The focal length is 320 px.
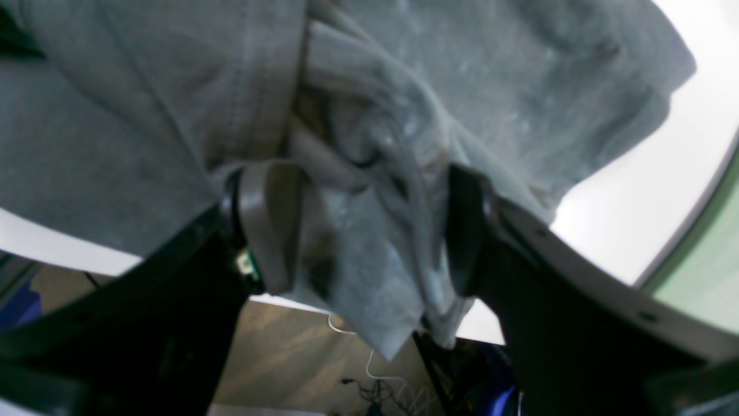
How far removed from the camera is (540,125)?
120 mm

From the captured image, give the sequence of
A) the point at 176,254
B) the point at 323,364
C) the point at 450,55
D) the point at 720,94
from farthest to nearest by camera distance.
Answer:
the point at 323,364, the point at 720,94, the point at 450,55, the point at 176,254

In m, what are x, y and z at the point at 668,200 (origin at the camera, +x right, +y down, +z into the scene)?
(0.172, -0.005, 0.181)

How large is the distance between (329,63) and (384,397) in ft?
4.960

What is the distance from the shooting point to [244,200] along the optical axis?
7.6 centimetres

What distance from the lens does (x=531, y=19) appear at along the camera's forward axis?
10.5 centimetres

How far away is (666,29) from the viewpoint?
0.112 m

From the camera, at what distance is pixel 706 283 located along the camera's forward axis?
0.705 feet

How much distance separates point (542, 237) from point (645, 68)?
0.091 metres

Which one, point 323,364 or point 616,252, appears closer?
point 616,252

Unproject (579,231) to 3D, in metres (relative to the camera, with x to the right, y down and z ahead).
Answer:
(0.116, 0.013, 0.176)

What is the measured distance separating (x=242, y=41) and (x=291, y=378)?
133.3cm

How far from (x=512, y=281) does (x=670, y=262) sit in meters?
0.201

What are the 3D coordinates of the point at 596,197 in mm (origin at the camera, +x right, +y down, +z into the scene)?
(120, -6, 168)

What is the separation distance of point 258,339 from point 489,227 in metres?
1.182

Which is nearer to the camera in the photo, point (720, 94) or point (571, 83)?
point (571, 83)

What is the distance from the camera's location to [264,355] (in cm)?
112.3

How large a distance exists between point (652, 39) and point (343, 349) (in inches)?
48.85

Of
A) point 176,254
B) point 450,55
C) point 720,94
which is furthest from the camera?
point 720,94

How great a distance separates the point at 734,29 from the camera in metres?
0.143

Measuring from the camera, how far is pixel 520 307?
7.4 cm

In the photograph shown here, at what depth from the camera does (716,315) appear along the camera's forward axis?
9.32 inches

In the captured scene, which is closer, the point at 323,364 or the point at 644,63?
the point at 644,63
